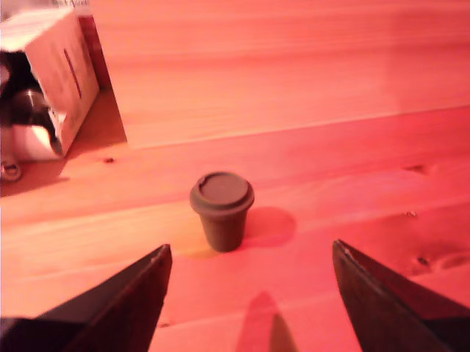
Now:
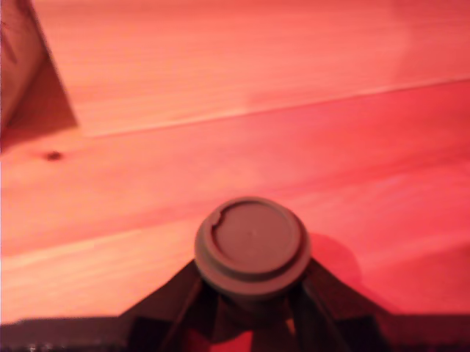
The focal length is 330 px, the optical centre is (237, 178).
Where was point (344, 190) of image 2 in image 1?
[305, 184]
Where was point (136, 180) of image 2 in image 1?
[164, 176]
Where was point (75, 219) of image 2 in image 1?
[124, 197]
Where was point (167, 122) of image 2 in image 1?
[187, 140]
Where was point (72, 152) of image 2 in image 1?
[122, 158]
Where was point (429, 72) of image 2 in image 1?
[385, 107]
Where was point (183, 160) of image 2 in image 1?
[196, 164]
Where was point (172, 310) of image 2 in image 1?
on the gripper
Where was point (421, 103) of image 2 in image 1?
[376, 130]
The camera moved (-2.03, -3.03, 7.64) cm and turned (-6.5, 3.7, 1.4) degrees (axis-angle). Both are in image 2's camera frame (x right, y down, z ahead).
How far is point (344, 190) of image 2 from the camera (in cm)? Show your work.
Match in image 1: (305, 184)
Lens distortion: small
With the camera's turn undone = (305, 184) rotated by (6.5, -3.7, -1.4) degrees = (283, 145)
Shift in x = 283 - 344 = -61 px
Pixels from centre = 283 - 237 = 46 px
Depth = (focal length × move right - pixels from centre × move ahead) / shift = (330 × (-2.03) - 46 × 7.64) / (-61) = (-669.9 - 351.44) / (-61) = -1021.34 / (-61) = 16.7 cm
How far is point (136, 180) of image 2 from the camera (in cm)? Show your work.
Match in image 1: (164, 176)
Lens distortion: small
With the camera's turn undone = (164, 176) rotated by (6.5, -3.7, -1.4) degrees = (140, 140)
Shift in y = 140 - 180 = -40 px
Pixels from centre = 140 - 178 = -38 px
Depth = (focal length × move down - pixels from centre × move ahead) / shift = (330 × (-3.03) - (-38) × 7.64) / (-40) = (-999.9 - (-290.32)) / (-40) = -709.58 / (-40) = 17.7 cm
